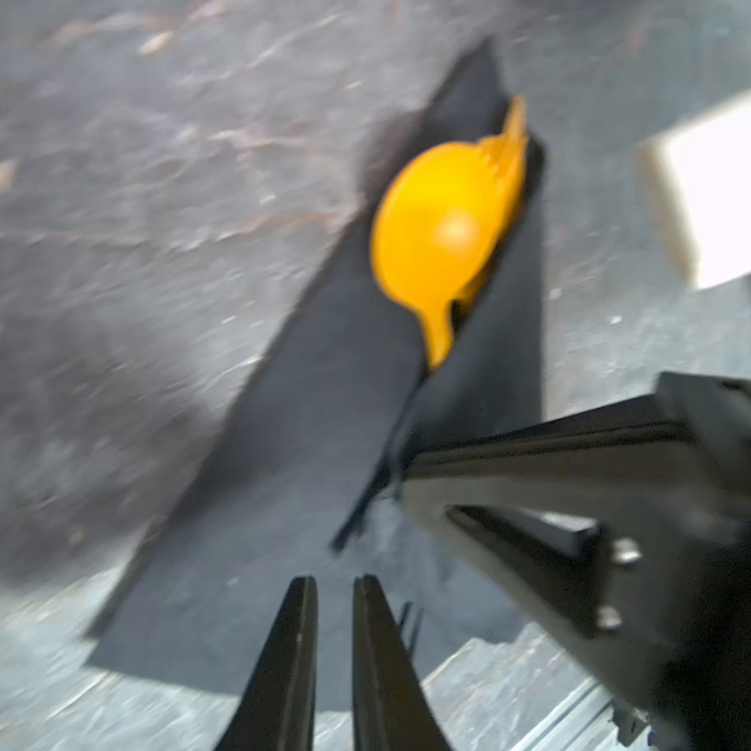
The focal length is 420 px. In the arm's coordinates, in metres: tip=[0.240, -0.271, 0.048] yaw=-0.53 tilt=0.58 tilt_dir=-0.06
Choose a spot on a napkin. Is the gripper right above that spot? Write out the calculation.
Napkin: at (296, 443)
Where the gripper would land: (264, 520)
Error right in the image ≈ 0.011 m
Error up in the image ≈ 0.020 m
Image right, in the arm's axes = (cos(yaw), sin(yaw)) = (cos(-0.53), sin(-0.53)) = (0.863, -0.506)
Image up, in the arm's axes = (-sin(yaw), cos(yaw)) = (0.506, 0.863)
Move = error right × image right + error up × image up = 0.011 × (0.863, -0.506) + 0.020 × (0.506, 0.863) = (0.020, 0.012) m
New position = tip + move = (0.240, -0.271) + (0.020, 0.012) = (0.260, -0.259) m
Distance to move = √(0.020² + 0.012²) = 0.023 m
Lined up (within 0.02 m)? 0.023 ≥ 0.02, so no
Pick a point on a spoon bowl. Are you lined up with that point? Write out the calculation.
Spoon bowl: at (442, 227)
Where the gripper would land: (264, 520)
Error right in the image ≈ 0.052 m
Error up in the image ≈ 0.080 m
Image right, in the arm's axes = (cos(yaw), sin(yaw)) = (cos(-0.53), sin(-0.53)) = (0.863, -0.506)
Image up, in the arm's axes = (-sin(yaw), cos(yaw)) = (0.506, 0.863)
Move = error right × image right + error up × image up = 0.052 × (0.863, -0.506) + 0.080 × (0.506, 0.863) = (0.085, 0.043) m
New position = tip + move = (0.240, -0.271) + (0.085, 0.043) = (0.325, -0.228) m
Distance to move = √(0.085² + 0.043²) = 0.095 m
Lined up (within 0.02 m)? 0.095 ≥ 0.02, so no
